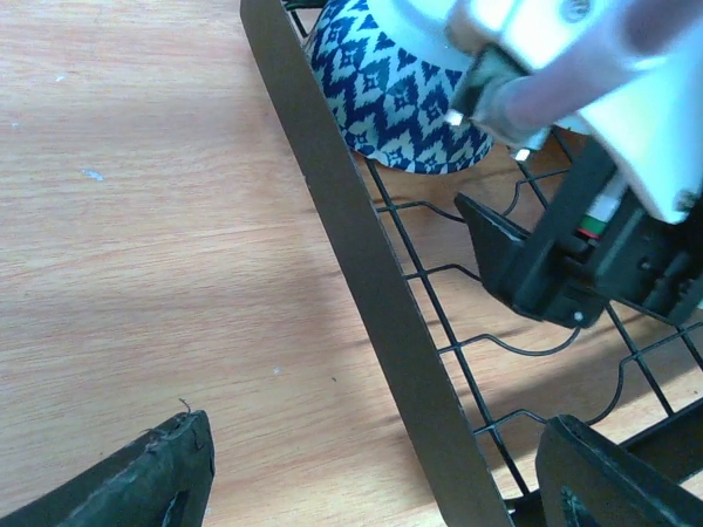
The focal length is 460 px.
Seen from the wrist camera, the blue-and-white bowl at 398,100 is offset from the fingertips by 0.9cm to the right.
Judging by the wrist camera, the tool tip reaches alignment with the blue-and-white bowl at 398,100 by moving up.
The blue-and-white bowl at 398,100 lies at roughly 20.1cm from the camera.
